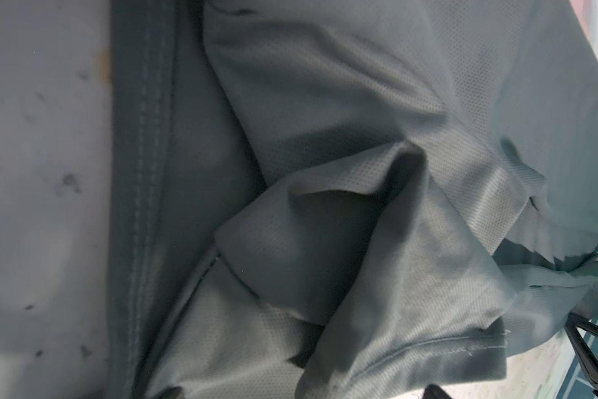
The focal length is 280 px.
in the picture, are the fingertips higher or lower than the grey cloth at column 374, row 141 Lower.
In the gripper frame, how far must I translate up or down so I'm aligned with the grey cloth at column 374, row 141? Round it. Up 7 centimetres.
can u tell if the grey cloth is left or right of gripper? Right.
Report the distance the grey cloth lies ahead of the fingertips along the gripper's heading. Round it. Around 4 centimetres.
